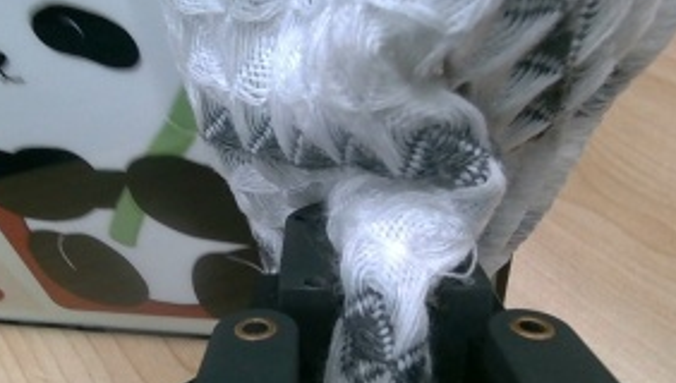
depth at the point at (514, 159) (m):
0.08
estimated depth of the point at (593, 207) (m):
0.19
the point at (509, 20) vs the point at (152, 53) closest:
point at (509, 20)
the white cloth at (389, 113) depth value (m):
0.07
nearest to cam (the point at (569, 235)|the point at (425, 168)):
point at (425, 168)
